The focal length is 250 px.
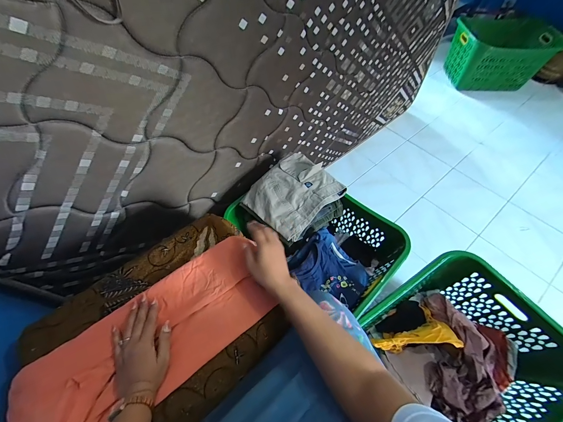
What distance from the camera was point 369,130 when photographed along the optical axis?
57.30 inches

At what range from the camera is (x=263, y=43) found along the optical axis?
658mm

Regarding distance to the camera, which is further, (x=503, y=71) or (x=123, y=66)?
(x=503, y=71)

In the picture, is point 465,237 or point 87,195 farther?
point 465,237

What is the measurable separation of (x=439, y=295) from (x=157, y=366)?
3.087 ft

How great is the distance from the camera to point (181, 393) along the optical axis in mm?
424

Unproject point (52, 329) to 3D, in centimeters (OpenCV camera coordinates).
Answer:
(-43.7, 22.7, 47.0)

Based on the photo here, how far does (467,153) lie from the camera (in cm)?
145.7

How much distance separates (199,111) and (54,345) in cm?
59.2

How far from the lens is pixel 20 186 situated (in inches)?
19.39

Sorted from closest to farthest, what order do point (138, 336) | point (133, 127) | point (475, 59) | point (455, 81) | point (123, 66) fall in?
1. point (138, 336)
2. point (123, 66)
3. point (133, 127)
4. point (475, 59)
5. point (455, 81)

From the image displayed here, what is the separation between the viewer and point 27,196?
510 millimetres

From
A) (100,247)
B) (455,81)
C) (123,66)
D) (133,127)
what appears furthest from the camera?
(455,81)

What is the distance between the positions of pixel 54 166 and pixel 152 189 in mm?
227

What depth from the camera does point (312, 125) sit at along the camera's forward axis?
104.4 centimetres

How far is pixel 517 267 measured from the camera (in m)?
1.135

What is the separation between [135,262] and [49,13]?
45.6 cm

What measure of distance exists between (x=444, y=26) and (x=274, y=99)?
110.6 centimetres

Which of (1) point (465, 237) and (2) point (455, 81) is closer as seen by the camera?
(1) point (465, 237)

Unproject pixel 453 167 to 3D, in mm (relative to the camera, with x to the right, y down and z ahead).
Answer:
(958, -244, 1368)

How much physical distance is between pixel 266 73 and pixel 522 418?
3.895 ft

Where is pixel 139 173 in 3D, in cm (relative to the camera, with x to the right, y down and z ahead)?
(-37.7, -10.0, 65.3)

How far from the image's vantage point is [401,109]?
1.581 m
